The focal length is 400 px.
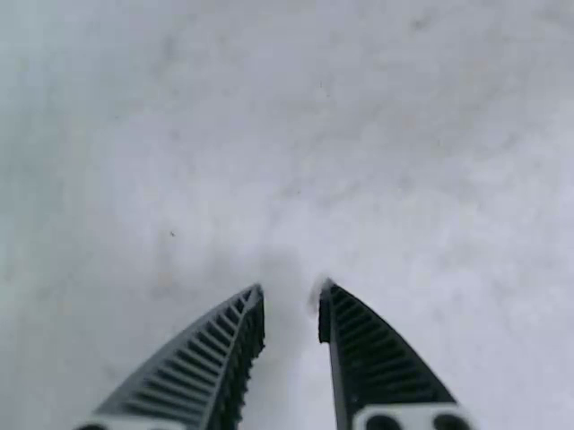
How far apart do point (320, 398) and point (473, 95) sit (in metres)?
0.129

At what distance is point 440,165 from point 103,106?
0.137 m

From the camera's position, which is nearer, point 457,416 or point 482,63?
point 457,416

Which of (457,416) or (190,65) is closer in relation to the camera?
(457,416)

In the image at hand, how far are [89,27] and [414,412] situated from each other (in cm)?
18.8

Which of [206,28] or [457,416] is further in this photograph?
[206,28]

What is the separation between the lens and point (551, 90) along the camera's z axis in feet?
0.523

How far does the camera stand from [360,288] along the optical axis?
14.8 cm

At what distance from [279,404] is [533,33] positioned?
0.574ft

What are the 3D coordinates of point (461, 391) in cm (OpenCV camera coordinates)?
(6.0, 6.1, 14.0)

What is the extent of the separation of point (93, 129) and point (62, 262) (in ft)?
0.178

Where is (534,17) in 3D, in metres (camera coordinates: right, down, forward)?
(0.101, -0.081, 0.166)

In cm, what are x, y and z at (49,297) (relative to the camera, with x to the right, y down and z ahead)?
(-8.9, 3.1, 15.3)

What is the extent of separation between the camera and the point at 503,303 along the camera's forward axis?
0.145 meters

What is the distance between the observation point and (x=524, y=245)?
14.9cm

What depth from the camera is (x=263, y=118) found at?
0.163m

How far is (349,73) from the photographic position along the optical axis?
0.165 meters

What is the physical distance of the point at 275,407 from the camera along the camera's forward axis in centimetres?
14.2

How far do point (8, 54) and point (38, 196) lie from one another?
6.7cm

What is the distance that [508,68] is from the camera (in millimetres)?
162

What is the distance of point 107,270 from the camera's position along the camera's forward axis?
0.154 m
